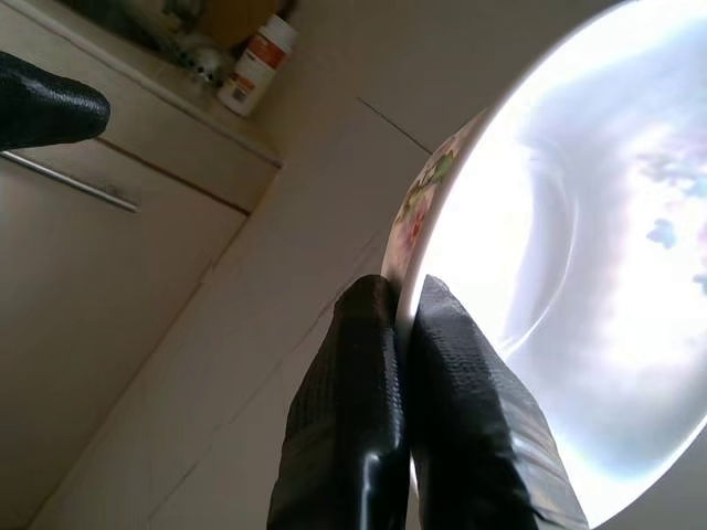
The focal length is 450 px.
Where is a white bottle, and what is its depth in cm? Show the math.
Position in the image: (268, 50)
Endpoints: (243, 55), (273, 75)
Span in the image = √((273 - 243)² + (75 - 55)²) = 36 px
Real span ≈ 5.4 cm
Depth = focal length · real span / span in the image = 450 · 5.4 / 36 = 67.5 cm
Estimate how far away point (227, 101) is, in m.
0.70
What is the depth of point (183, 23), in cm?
91.5
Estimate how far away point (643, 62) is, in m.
0.10
